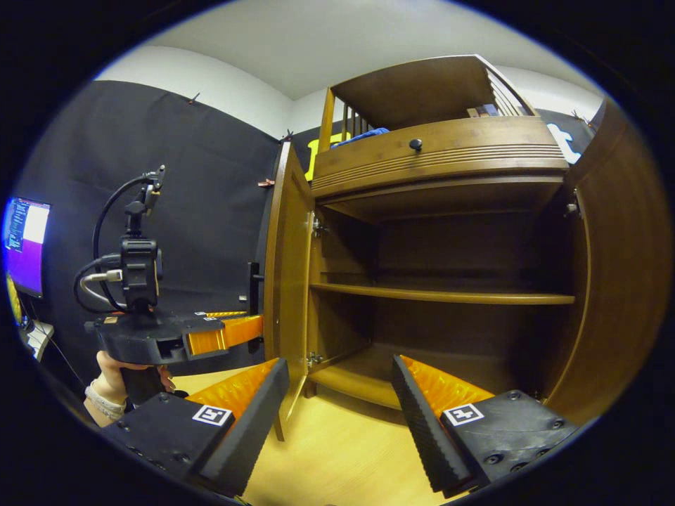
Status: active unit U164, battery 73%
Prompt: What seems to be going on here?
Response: Someone seems to be using hand-held grippers to open or close the doors of a wooden cabinet.

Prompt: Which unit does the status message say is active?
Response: The active unit is U164.

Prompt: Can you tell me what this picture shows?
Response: A fisheye view shows two gripper jaws in front of a brown wooden cabinet with open doors, while a hand on the left holds another black and orange gripper device.

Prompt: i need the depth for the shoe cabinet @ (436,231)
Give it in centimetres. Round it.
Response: 67 centimetres

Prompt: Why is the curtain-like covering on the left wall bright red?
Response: It's black, not red.

